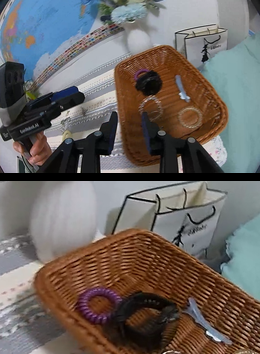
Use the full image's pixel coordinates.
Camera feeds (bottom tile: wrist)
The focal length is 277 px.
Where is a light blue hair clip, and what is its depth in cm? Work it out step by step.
Pixel: (206, 326)
Edges: (187, 304), (221, 342)
Size in the image = √((221 - 187)² + (342 - 304)²) = 51 px
True size ≈ 6.2 cm
Distance from the camera = focal length × true size / size in the image = 277 × 6.2 / 51 = 33.7 cm
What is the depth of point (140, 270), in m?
0.384
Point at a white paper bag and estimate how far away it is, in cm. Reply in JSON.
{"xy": [179, 223], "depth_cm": 56.5}
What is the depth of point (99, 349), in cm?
22.5
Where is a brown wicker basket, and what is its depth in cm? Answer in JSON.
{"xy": [242, 299], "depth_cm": 31.9}
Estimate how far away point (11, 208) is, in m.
0.363
